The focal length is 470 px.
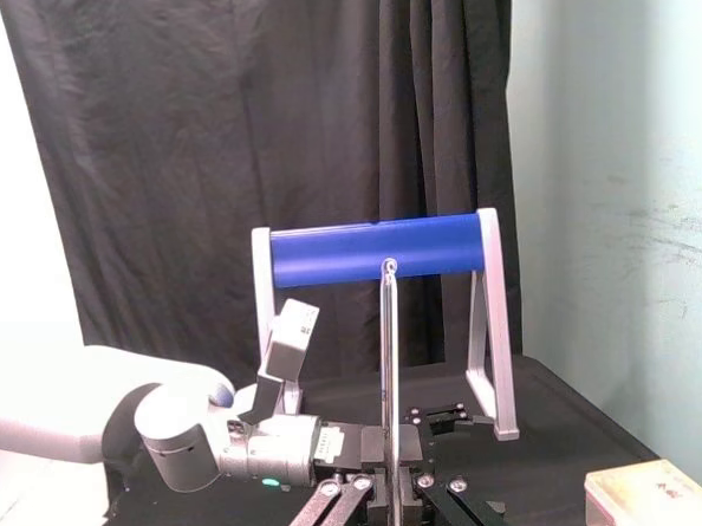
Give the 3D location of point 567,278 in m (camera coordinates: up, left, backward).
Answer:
(-0.038, -0.537, -1.136)

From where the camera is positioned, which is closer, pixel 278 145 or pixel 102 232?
pixel 278 145

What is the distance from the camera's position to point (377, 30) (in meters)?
1.066

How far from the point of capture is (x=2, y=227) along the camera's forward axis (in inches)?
58.89

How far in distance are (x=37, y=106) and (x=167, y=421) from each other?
1363 millimetres

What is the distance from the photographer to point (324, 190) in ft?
4.045

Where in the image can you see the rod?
[389, 372]

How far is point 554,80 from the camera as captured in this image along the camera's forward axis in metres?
1.086

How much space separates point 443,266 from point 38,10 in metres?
1.409

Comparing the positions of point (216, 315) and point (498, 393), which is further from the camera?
point (216, 315)

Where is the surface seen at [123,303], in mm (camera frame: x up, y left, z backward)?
(-122, 685, -1410)

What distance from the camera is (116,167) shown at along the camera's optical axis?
52.74 inches

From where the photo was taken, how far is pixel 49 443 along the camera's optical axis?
1.283ft

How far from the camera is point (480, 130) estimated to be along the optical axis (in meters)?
0.871

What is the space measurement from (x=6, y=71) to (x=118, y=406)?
1422mm

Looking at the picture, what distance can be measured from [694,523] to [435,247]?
350 millimetres

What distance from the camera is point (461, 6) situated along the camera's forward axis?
84.7 cm

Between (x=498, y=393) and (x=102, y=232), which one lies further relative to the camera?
(x=102, y=232)
